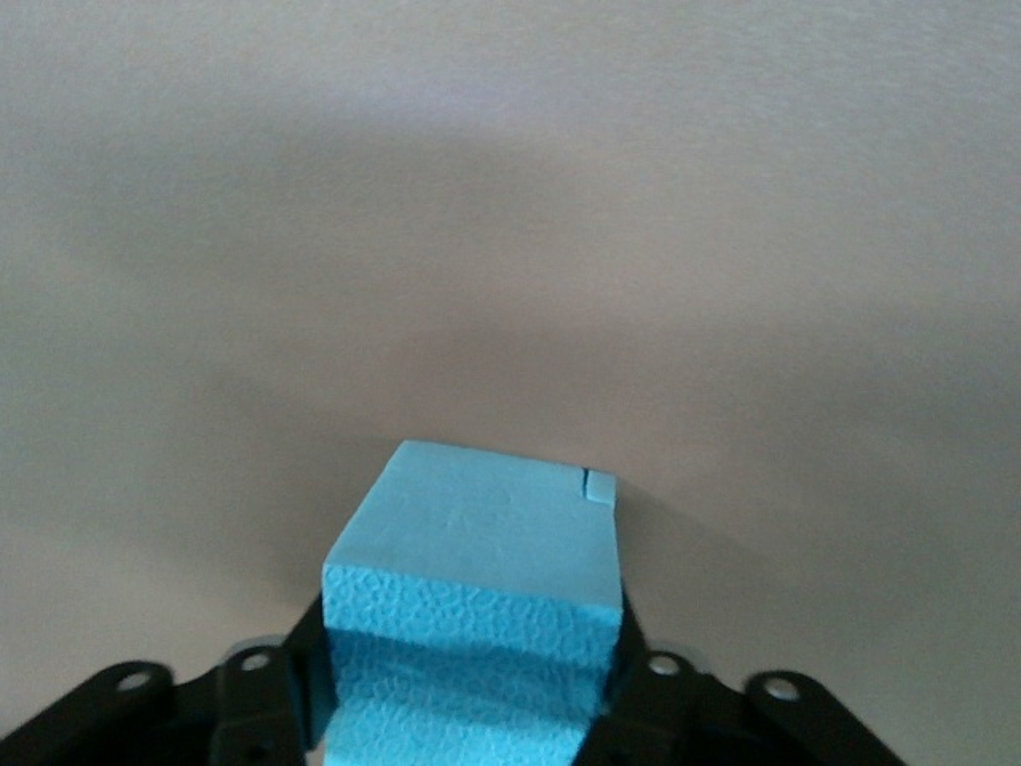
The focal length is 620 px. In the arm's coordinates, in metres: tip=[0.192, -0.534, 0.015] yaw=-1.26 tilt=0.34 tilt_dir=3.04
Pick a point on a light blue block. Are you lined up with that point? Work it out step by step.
Light blue block: at (479, 559)
Where the gripper would land: (476, 623)
Gap right in the image ≈ 0.008 m
Gap up in the image ≈ 0.042 m
Image right, in the arm's axes = (cos(yaw), sin(yaw)) = (cos(-1.26), sin(-1.26)) = (0.306, -0.952)
Image up, in the arm's axes = (-sin(yaw), cos(yaw)) = (0.952, 0.306)
Move = gap right × image right + gap up × image up = 0.008 × (0.306, -0.952) + 0.042 × (0.952, 0.306) = (0.042, 0.005) m
New position = tip + move = (0.192, -0.534) + (0.042, 0.005) = (0.234, -0.529) m
Distance to move = √(0.042² + 0.005²) = 0.042 m
Lined up (within 0.02 m)? 0.042 ≥ 0.02, so no
